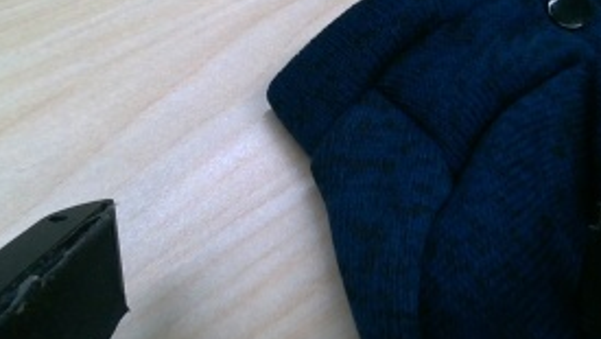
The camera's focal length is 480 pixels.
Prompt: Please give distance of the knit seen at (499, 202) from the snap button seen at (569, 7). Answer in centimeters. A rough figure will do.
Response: approx. 6 centimeters

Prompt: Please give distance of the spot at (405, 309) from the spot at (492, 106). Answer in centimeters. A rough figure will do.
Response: approx. 5 centimeters

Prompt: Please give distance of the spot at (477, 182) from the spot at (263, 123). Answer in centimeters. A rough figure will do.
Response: approx. 6 centimeters

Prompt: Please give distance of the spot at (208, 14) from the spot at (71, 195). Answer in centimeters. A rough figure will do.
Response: approx. 7 centimeters

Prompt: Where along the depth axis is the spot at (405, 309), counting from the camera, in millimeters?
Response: approx. 97 millimeters

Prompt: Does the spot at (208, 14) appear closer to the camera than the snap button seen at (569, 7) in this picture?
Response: no

